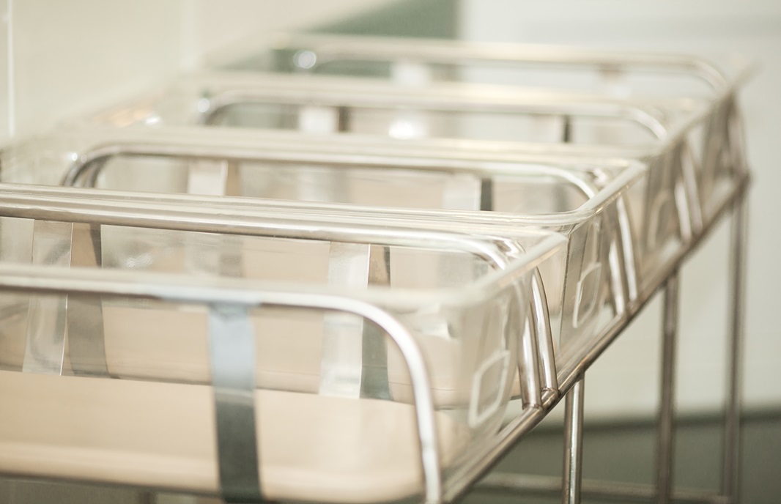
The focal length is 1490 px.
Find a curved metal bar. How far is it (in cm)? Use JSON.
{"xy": [428, 104], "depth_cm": 202.4}
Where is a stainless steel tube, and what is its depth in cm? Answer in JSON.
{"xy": [735, 354], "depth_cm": 241.2}
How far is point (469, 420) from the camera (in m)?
1.35
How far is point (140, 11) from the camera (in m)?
2.31
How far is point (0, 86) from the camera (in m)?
1.88
